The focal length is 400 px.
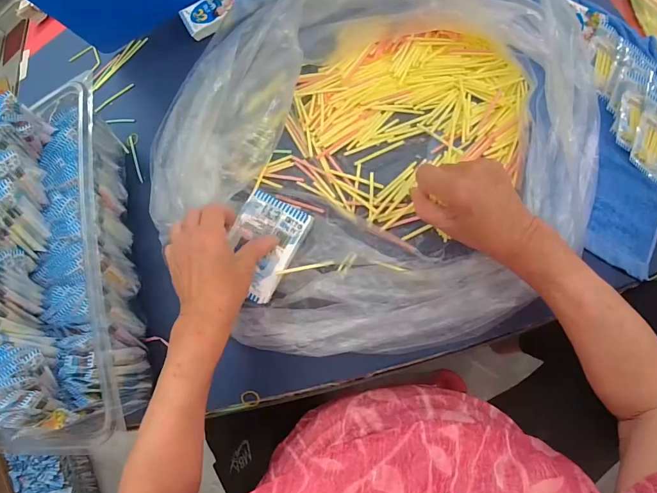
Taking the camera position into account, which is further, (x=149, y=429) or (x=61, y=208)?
(x=61, y=208)

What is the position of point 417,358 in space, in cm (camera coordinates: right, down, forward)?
(9.3, 11.2, 38.9)

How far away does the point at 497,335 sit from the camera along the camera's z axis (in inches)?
15.01

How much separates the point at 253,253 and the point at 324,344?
0.114 meters

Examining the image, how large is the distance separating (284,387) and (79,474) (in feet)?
3.579

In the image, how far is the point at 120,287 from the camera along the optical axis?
42.6cm

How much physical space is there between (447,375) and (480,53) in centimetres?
75.0

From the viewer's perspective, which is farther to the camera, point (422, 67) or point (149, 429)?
point (422, 67)

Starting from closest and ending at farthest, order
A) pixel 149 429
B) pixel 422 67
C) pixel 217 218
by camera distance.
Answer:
pixel 149 429 < pixel 217 218 < pixel 422 67

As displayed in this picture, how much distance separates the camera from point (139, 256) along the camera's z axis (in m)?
0.469

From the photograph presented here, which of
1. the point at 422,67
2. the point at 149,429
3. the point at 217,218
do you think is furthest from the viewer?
the point at 422,67

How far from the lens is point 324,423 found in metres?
0.369

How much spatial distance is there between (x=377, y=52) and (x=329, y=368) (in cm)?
37.4

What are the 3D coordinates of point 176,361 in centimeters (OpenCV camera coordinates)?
(-13.3, 10.0, 31.9)

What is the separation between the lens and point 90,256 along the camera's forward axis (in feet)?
1.106

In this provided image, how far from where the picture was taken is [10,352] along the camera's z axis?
0.292 m

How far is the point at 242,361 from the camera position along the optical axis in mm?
425

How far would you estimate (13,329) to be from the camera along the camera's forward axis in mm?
330

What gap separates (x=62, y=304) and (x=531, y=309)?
1.692ft

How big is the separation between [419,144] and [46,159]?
18.55 inches

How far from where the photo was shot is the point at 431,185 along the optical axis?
0.342m

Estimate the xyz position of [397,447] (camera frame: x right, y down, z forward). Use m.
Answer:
(0.060, 0.157, 0.283)
